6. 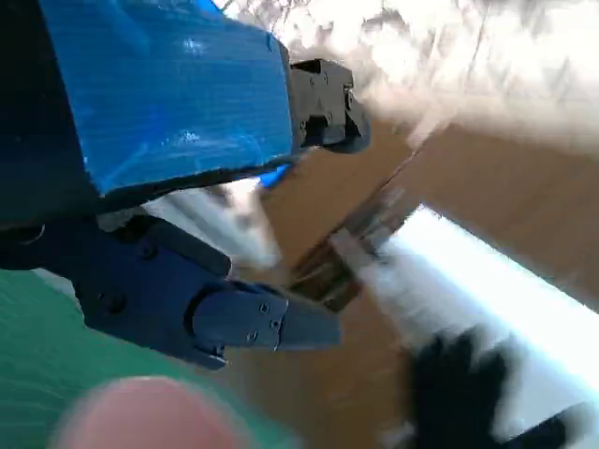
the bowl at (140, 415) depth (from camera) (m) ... 0.33
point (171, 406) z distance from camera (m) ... 0.35
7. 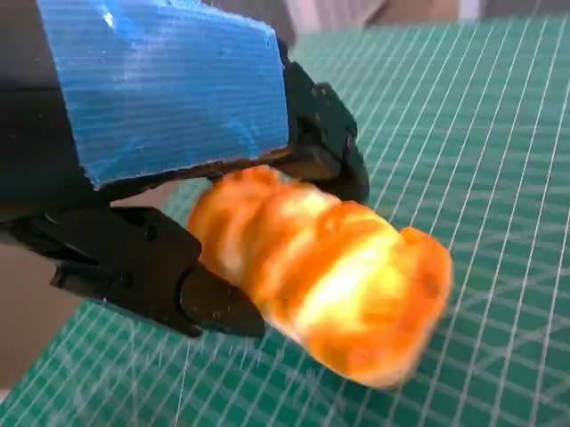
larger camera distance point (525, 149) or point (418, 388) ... point (525, 149)
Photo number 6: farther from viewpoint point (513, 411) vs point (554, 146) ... point (554, 146)
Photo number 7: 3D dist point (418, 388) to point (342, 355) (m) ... 0.04
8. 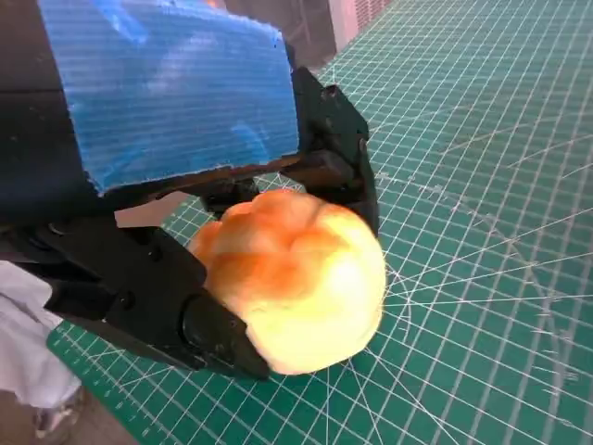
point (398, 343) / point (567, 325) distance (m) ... 0.06
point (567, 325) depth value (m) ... 0.14
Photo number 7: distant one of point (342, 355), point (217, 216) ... point (217, 216)
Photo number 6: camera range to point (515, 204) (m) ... 2.32
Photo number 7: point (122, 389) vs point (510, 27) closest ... point (122, 389)
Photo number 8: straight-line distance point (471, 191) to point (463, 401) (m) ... 0.11
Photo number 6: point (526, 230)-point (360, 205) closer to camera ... point (526, 230)
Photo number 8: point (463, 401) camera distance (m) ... 0.13
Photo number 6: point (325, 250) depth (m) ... 3.72
